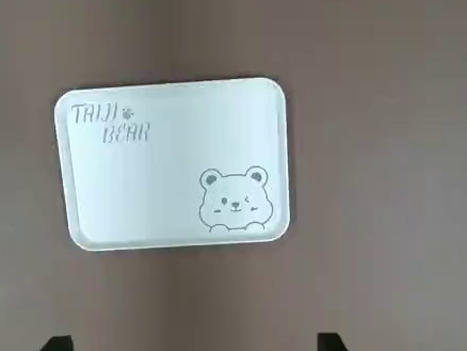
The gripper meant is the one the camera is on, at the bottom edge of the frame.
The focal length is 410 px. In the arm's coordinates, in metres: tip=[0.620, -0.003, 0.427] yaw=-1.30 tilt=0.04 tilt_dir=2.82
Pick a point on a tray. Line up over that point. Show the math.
Tray: at (171, 163)
Spot straight below the gripper: (224, 185)
Gap right in the picture: about -0.072 m
Gap up in the picture: about 0.031 m
Picture right, in the arm's axes = (cos(yaw), sin(yaw)) = (cos(-1.30), sin(-1.30)) = (0.267, -0.964)
Picture up, in the arm's axes = (-sin(yaw), cos(yaw)) = (0.964, 0.267)
Move = gap right * picture right + gap up * picture up = -0.072 * (0.267, -0.964) + 0.031 * (0.964, 0.267) = (0.011, 0.078) m
Goal = tip + move = (0.620, -0.003) + (0.011, 0.078) = (0.631, 0.075) m
Length of the move = sqrt(0.011^2 + 0.078^2) = 0.079 m
Already lined up (within 0.02 m)? 0.079 >= 0.02, so no
